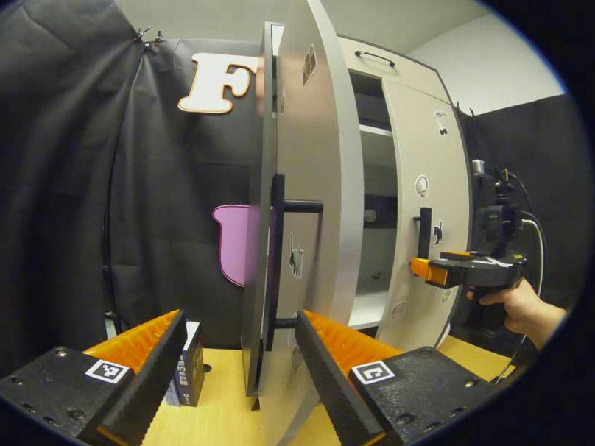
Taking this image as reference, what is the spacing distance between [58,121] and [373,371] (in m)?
0.632

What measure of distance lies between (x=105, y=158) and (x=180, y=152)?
0.738 feet

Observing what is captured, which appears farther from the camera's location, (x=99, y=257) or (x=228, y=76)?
(x=228, y=76)

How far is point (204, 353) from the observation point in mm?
654

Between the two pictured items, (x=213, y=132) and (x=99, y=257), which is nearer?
(x=99, y=257)

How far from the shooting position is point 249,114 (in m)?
0.650

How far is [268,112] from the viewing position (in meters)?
0.340

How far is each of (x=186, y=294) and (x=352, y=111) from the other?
0.704m

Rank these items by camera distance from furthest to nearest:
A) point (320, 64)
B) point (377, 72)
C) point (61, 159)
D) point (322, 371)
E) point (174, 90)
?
1. point (174, 90)
2. point (377, 72)
3. point (61, 159)
4. point (320, 64)
5. point (322, 371)

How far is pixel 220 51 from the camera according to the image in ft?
1.948

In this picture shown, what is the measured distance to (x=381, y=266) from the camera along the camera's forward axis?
755 millimetres

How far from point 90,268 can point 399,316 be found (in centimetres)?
75.1

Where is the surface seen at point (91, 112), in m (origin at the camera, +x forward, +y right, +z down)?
(0.350, -0.490, -0.317)

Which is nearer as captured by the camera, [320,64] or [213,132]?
[320,64]

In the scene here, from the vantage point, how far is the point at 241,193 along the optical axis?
2.172ft

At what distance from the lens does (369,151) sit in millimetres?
589

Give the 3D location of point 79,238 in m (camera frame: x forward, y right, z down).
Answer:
(0.384, -0.515, 0.054)

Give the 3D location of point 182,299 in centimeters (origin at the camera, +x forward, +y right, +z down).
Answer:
(62.7, -34.0, 27.5)

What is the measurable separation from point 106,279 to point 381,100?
0.962 meters

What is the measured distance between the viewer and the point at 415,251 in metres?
0.432

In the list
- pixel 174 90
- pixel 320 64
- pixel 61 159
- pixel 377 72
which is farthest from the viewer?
pixel 174 90

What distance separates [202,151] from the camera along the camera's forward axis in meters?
0.616

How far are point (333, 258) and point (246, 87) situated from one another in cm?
73.9
